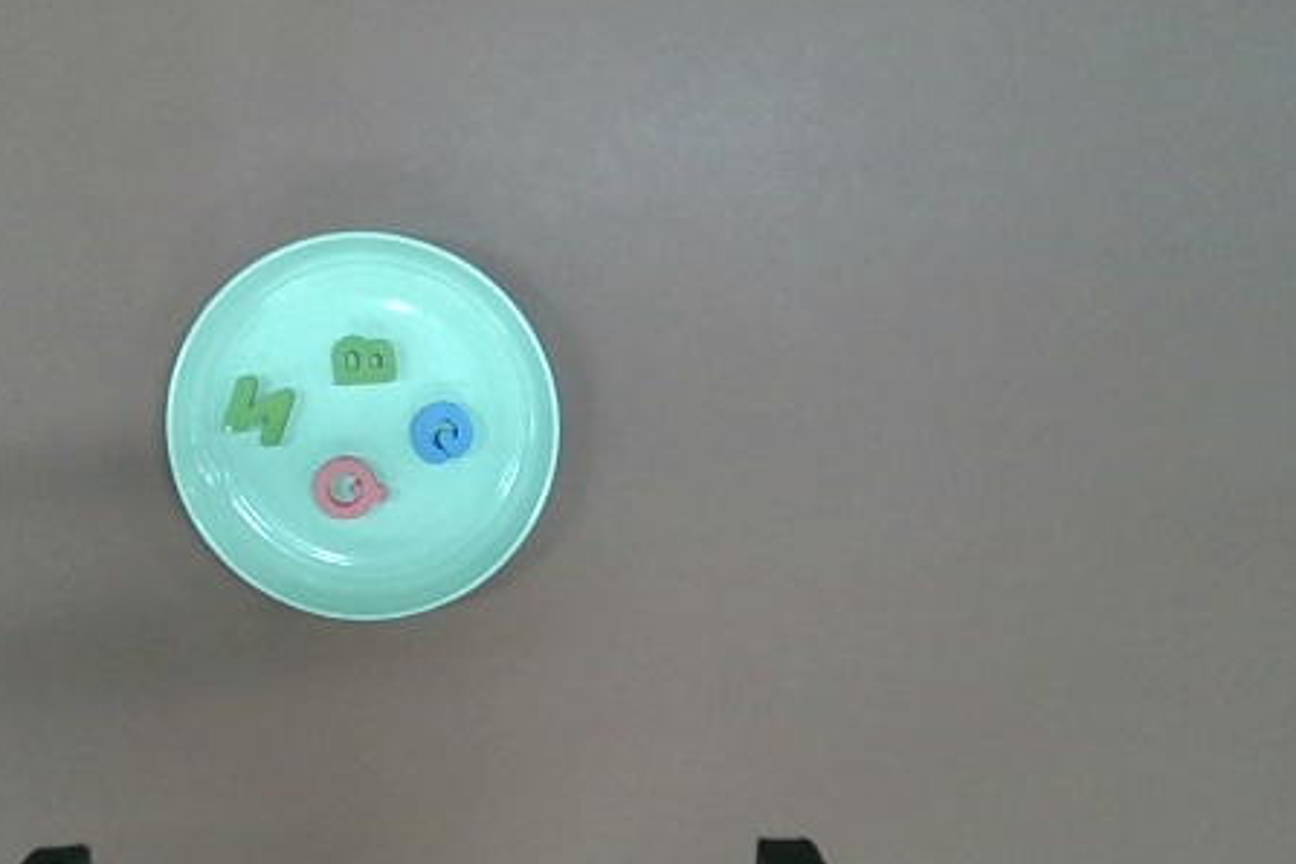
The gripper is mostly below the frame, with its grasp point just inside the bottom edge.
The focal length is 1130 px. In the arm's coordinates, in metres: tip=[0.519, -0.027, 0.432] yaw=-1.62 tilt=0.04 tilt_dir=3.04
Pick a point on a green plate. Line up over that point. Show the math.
Green plate: pixel (363, 424)
Spot straight below the gripper: (471, 443)
Offset right in the picture ≈ -0.057 m
Offset up in the picture ≈ 0.010 m
Picture right, in the arm's axes = (cos(yaw), sin(yaw)) = (cos(-1.62), sin(-1.62)) = (-0.049, -0.999)
Picture up, in the arm's axes = (-sin(yaw), cos(yaw)) = (0.999, -0.049)
Move = offset right × picture right + offset up × picture up = -0.057 × (-0.049, -0.999) + 0.010 × (0.999, -0.049) = (0.013, 0.056) m
Target = tip + move = (0.519, -0.027) + (0.013, 0.056) = (0.532, 0.029) m
Distance to move = √(0.013² + 0.056²) = 0.057 m
Already lined up (within 0.02 m)? 0.057 ≥ 0.02, so no
